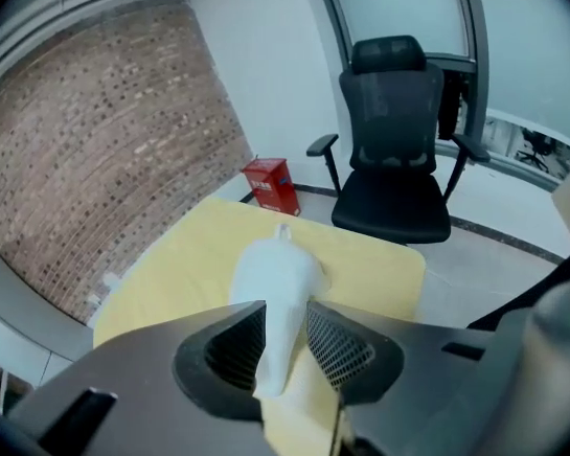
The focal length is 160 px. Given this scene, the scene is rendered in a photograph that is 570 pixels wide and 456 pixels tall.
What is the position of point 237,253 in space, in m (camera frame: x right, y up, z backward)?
(-0.092, -0.050, -0.300)

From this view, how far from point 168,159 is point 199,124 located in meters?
0.428

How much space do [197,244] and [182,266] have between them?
0.062m

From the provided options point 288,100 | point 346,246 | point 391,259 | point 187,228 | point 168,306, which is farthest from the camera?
point 288,100

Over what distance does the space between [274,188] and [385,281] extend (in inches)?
39.73

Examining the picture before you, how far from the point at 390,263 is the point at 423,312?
3.013 ft

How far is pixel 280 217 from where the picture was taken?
327 millimetres

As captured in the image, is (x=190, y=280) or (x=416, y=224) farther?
(x=416, y=224)

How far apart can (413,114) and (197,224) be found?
958mm

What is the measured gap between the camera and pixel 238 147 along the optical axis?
159.1cm

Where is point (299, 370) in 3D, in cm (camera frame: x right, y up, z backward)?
(1.6, -17.1, -15.1)

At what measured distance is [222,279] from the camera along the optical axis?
0.270 m

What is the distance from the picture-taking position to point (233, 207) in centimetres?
40.5

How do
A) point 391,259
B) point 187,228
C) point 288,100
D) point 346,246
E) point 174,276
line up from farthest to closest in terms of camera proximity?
point 288,100 → point 187,228 → point 174,276 → point 346,246 → point 391,259

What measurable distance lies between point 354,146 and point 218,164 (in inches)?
51.15

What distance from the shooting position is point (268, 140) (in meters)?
1.441

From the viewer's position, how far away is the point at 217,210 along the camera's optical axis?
16.66 inches

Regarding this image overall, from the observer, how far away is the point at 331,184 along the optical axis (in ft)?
4.460

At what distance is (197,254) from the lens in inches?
13.10

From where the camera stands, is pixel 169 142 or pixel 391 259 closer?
pixel 391 259

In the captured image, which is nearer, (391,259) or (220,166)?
(391,259)

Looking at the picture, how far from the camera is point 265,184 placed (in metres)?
1.144

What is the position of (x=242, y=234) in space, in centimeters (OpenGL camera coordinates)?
(-9.1, -1.5, -33.0)
